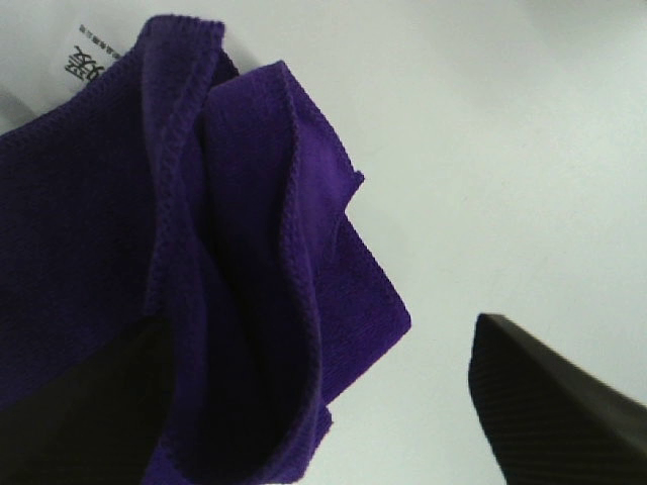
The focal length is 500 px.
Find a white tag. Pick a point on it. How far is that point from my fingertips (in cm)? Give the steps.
Where the fingertips would meet: pixel (321, 351), depth ~ 12.1 cm
White tag: pixel (80, 64), depth ~ 17.5 cm
Ahead = object depth - fingertip depth = 17.5 - 12.1 = 5.4 cm
Right of the fingertips ~ -8.4 cm
Down from the fingertips ~ -8.6 cm
Straight-line distance = sqrt(ahead**2 + right**2 + down**2) = sqrt(5.4**2 + (-8.4)**2 + (-8.6)**2) = 13.2 cm
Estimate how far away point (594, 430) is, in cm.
7.3
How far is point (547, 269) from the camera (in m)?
0.267
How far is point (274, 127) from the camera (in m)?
0.152
